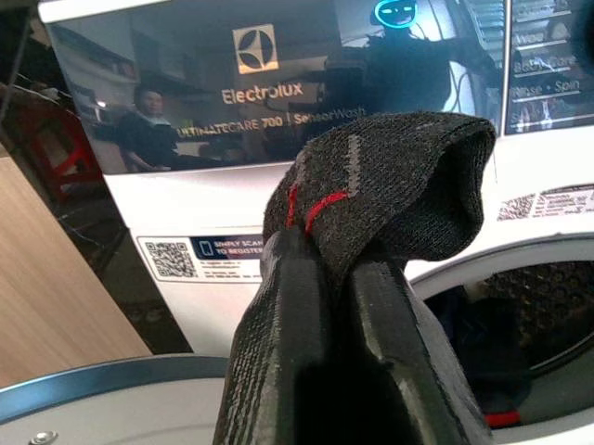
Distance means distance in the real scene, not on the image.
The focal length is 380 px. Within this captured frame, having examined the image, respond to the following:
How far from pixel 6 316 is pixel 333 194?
0.617 m

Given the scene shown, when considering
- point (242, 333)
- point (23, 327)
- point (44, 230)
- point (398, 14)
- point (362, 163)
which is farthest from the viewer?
point (23, 327)

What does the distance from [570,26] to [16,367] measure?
79.8 cm

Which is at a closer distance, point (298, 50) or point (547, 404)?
point (298, 50)

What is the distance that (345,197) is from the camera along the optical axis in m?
0.082

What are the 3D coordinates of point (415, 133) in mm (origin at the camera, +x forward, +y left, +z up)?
(85, -26, 19)

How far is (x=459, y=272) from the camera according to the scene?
31.2 centimetres

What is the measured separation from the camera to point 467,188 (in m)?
0.096

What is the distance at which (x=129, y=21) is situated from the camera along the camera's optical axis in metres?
0.189

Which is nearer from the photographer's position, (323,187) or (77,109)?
(323,187)

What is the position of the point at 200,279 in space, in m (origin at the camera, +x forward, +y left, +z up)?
(0.273, 0.074, -0.045)

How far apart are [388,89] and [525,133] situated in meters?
0.090

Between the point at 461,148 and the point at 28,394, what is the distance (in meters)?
0.217

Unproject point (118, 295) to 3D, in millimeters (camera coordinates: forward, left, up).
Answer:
(472, 233, -98)

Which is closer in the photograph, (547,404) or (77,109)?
(77,109)

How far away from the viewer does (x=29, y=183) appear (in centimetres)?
35.4

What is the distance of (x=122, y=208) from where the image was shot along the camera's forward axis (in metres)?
0.245

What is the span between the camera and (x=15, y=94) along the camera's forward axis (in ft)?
0.949

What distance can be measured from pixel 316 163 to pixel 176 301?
8.92 inches

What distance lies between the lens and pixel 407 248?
0.098 metres

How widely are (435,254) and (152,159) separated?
182mm

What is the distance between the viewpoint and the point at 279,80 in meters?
0.197

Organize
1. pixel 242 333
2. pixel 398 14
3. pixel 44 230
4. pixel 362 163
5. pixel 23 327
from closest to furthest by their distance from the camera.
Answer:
1. pixel 242 333
2. pixel 362 163
3. pixel 398 14
4. pixel 44 230
5. pixel 23 327
